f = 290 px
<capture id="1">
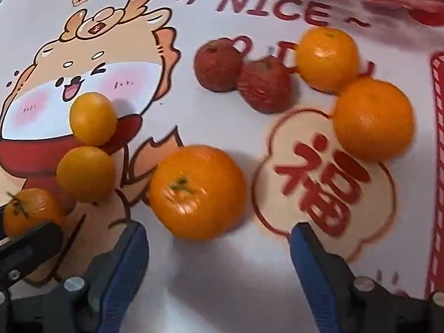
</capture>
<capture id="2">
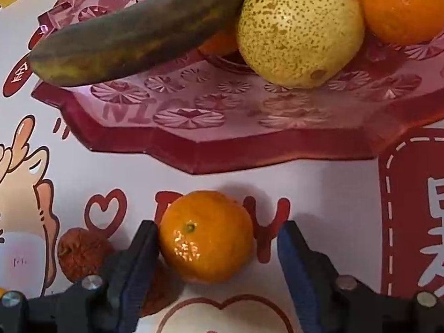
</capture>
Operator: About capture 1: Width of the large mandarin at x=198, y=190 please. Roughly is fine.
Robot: 4 centimeters
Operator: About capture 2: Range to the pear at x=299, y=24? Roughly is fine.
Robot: 11 centimeters
